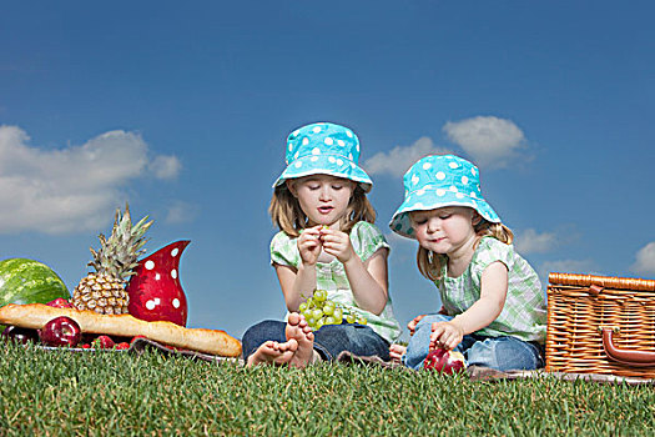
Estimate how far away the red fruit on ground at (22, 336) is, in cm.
553.9
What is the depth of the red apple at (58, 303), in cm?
618.8
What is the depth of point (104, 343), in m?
5.46
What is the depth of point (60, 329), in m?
5.18
